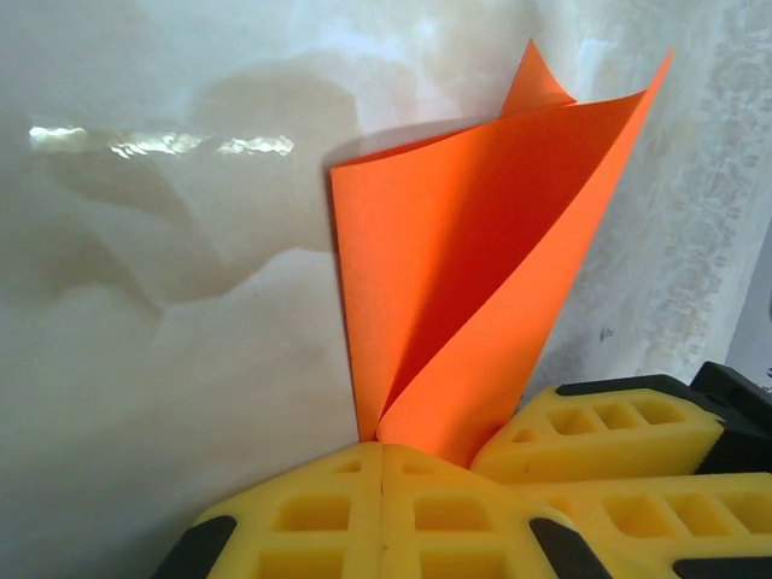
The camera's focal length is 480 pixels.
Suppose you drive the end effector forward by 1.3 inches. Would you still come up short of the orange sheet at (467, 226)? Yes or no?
No.
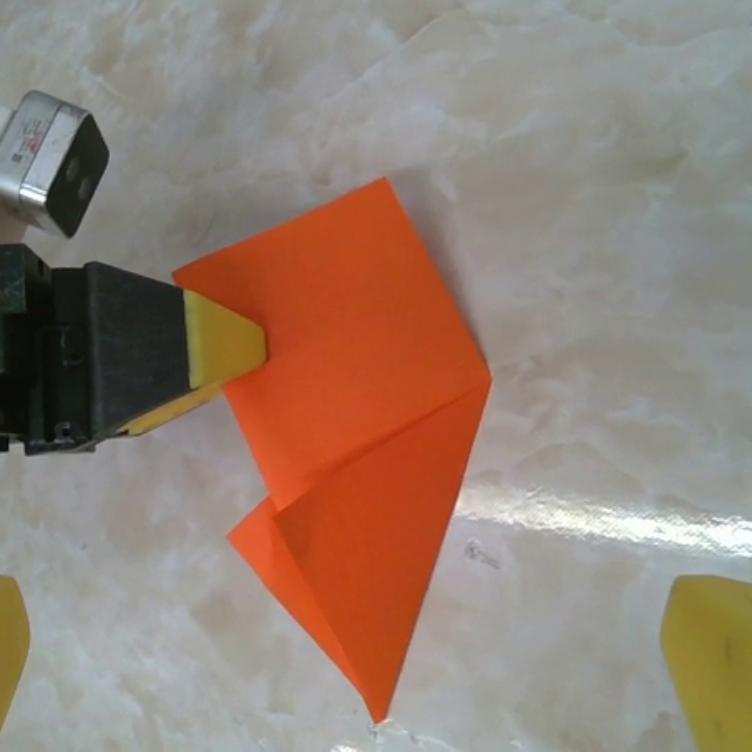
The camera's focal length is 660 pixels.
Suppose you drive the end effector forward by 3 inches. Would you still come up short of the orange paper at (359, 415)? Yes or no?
Yes.
